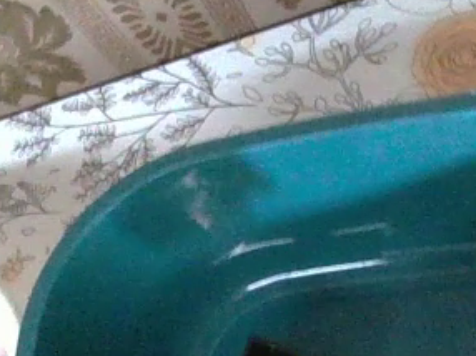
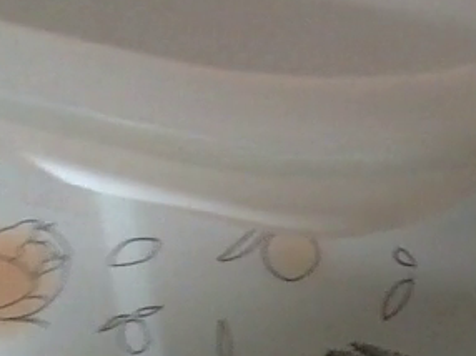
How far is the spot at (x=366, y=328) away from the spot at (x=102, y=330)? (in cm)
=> 4.2 cm.
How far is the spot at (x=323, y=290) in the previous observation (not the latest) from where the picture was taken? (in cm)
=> 20.2 cm.
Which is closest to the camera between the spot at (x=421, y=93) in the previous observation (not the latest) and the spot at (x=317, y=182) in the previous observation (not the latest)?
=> The spot at (x=317, y=182) in the previous observation (not the latest).
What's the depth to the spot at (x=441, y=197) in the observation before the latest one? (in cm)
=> 17.0 cm.
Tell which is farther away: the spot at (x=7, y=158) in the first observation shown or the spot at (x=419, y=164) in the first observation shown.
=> The spot at (x=7, y=158) in the first observation shown.
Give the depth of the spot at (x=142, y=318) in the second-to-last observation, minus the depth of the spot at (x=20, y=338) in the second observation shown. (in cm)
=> 8.2 cm.
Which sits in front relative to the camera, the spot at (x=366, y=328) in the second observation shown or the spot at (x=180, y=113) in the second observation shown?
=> The spot at (x=180, y=113) in the second observation shown.
